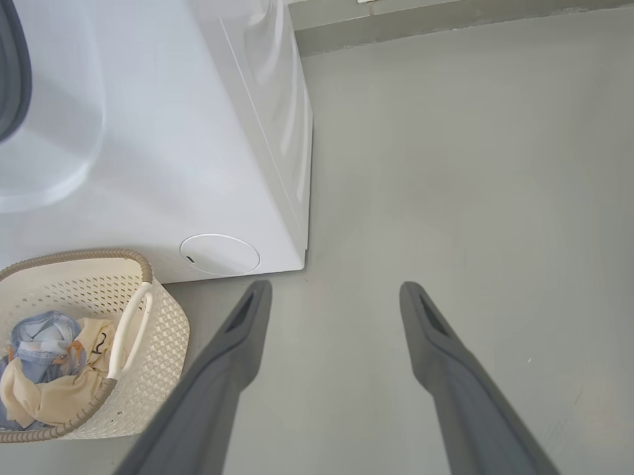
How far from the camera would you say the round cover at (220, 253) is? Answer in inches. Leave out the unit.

17.2

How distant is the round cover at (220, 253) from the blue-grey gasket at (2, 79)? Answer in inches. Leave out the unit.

10.6

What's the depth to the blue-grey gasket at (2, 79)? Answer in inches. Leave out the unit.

10.3

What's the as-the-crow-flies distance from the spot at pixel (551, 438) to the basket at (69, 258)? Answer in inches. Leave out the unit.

23.4

